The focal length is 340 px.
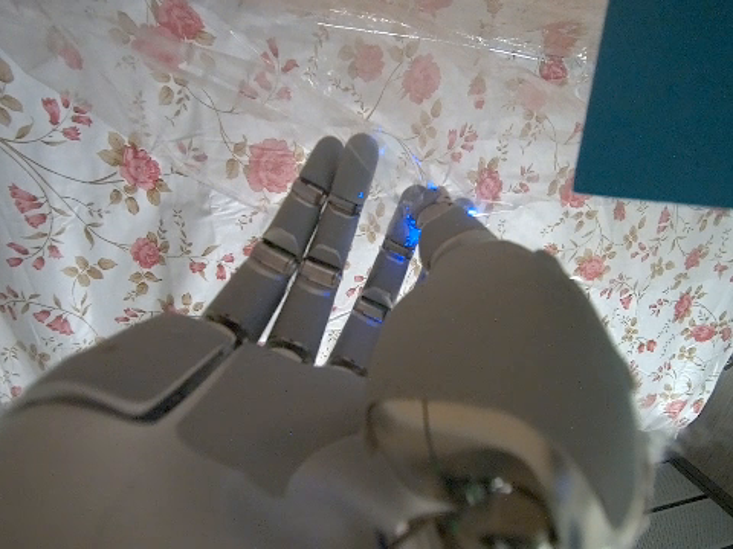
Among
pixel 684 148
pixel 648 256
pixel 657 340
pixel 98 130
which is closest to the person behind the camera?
pixel 684 148

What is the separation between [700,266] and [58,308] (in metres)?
1.32

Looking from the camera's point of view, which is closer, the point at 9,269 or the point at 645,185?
the point at 645,185

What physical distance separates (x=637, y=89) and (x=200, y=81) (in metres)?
0.58

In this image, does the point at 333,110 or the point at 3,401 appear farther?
the point at 3,401

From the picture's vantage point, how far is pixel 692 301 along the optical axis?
0.83 m

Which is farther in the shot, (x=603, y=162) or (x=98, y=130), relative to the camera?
(x=98, y=130)

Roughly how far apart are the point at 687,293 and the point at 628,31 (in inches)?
41.63

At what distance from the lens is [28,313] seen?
0.57m

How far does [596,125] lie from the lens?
0.244ft

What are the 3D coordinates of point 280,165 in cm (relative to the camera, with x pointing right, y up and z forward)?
(-14.1, 16.4, 56.6)

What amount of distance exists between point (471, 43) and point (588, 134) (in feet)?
1.90

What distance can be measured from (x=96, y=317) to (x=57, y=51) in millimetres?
378

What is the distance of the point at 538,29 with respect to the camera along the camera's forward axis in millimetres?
554

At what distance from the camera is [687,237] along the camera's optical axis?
2.485 ft

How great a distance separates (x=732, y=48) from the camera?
5.9 centimetres

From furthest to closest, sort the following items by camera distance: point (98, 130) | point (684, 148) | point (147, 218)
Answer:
point (147, 218), point (98, 130), point (684, 148)

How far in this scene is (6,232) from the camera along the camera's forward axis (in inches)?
20.24

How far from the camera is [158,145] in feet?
1.75

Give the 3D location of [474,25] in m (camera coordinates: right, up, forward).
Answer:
(0.167, 0.356, 0.535)

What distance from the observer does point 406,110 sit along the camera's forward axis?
575mm

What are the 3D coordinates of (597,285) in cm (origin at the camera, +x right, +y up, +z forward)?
(53.3, -2.5, 77.2)

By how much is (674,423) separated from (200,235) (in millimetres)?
1321
